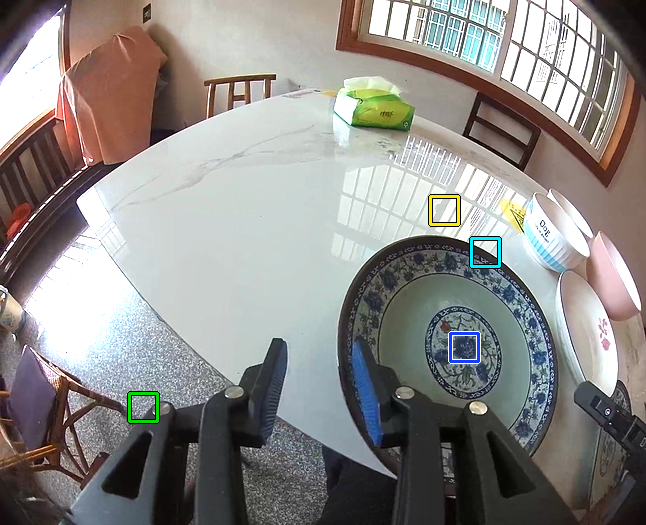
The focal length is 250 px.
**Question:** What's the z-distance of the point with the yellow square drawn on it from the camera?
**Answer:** 25.6 centimeters.

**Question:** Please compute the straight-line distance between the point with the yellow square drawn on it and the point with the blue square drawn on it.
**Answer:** 17.0 centimeters.

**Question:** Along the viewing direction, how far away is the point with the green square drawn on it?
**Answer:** 64.0 centimeters.

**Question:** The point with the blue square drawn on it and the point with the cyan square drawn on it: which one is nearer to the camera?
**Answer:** The point with the blue square drawn on it.

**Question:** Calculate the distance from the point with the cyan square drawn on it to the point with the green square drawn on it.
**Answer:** 103.4 centimeters.

